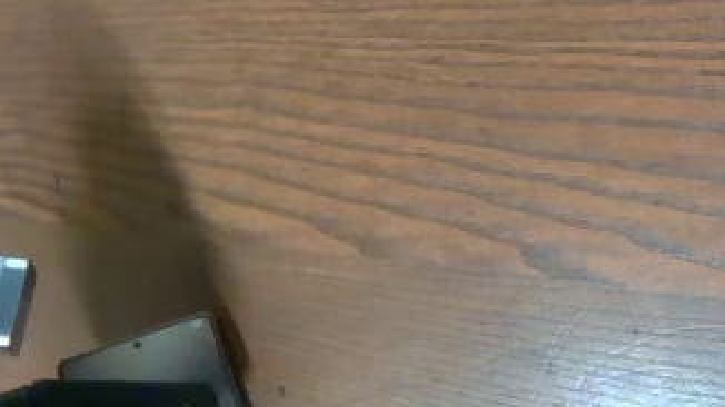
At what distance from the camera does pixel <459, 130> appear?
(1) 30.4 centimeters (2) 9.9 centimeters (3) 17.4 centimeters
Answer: 1
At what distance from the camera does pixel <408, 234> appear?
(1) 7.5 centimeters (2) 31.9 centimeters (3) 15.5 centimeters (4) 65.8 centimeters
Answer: 2
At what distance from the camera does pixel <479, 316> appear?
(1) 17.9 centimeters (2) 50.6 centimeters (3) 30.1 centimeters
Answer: 3
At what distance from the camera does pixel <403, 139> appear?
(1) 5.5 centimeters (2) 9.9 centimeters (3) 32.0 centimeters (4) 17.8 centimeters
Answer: 3
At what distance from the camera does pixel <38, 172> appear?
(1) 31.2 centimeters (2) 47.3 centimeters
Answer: 2
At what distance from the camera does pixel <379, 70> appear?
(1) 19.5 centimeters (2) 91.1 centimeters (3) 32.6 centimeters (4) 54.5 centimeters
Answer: 3
